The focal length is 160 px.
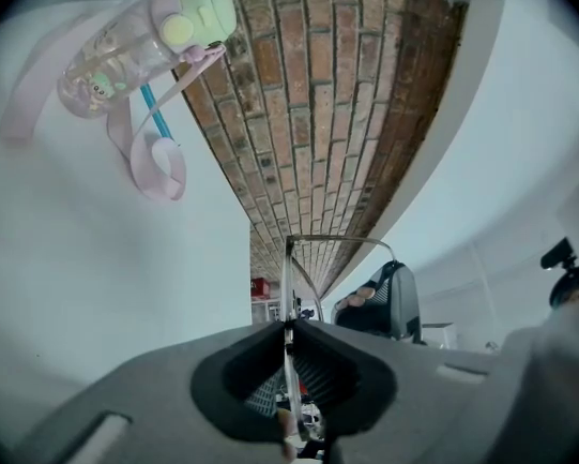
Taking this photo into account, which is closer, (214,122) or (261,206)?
(214,122)

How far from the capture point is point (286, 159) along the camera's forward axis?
510 mm

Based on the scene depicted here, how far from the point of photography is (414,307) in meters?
0.141

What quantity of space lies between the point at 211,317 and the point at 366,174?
2.357ft

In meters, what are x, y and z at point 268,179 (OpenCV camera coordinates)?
(-0.077, -0.191, 0.573)

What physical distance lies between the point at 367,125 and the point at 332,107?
13.5 cm

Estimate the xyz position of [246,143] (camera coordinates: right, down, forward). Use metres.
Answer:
(-0.124, -0.260, 0.436)

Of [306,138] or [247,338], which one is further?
[306,138]

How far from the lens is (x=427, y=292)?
4.495 feet

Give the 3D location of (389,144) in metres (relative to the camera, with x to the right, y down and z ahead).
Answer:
(0.349, -0.316, 0.488)

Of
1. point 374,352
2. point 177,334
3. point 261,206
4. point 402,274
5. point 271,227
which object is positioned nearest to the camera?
point 374,352

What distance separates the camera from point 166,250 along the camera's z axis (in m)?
0.226

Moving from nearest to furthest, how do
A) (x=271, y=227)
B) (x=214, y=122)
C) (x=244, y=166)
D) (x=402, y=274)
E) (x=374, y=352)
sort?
(x=374, y=352), (x=402, y=274), (x=214, y=122), (x=244, y=166), (x=271, y=227)

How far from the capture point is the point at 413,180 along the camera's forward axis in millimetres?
535

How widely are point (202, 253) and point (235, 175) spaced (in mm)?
313

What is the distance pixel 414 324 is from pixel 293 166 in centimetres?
53.4

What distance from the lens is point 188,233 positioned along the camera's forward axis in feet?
0.970

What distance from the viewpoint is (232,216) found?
54.9 centimetres

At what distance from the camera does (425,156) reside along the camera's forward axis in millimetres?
439

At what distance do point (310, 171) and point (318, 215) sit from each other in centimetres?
30.7

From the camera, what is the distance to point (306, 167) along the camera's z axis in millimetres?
554

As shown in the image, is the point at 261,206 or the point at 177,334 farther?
the point at 261,206

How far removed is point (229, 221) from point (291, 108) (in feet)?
1.243
